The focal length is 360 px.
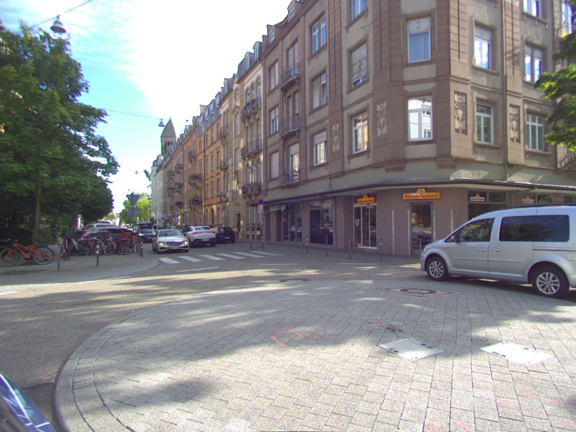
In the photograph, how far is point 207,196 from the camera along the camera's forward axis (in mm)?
49636

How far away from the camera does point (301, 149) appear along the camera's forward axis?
954 inches

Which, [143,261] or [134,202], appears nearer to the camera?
[143,261]

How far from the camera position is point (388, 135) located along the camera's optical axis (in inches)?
648

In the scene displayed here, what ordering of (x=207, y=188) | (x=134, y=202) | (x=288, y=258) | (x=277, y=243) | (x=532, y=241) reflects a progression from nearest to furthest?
(x=532, y=241) < (x=288, y=258) < (x=134, y=202) < (x=277, y=243) < (x=207, y=188)

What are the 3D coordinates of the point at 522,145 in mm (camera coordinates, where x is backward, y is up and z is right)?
(-17687, 3413, 11749)

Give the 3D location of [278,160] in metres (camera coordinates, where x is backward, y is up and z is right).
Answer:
(-27.61, 4.14, -0.69)

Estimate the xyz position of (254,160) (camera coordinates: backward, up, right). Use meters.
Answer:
(-32.66, 4.86, -3.04)

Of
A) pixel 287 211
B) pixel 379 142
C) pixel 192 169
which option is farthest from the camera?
pixel 192 169

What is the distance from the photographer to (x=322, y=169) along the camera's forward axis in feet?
72.4

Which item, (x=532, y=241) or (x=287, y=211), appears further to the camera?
(x=287, y=211)

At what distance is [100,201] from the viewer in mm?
74800

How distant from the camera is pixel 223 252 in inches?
817

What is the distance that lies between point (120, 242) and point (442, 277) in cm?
1798

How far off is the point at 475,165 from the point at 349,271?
9.33 m

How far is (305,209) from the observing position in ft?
77.7

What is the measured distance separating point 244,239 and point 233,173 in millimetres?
7472

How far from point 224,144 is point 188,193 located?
22.6 meters

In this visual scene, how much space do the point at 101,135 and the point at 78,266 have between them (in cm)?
582

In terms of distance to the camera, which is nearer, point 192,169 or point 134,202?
point 134,202

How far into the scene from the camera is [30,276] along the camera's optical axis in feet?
36.9

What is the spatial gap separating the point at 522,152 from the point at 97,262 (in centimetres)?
2052

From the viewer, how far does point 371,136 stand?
17.8 meters
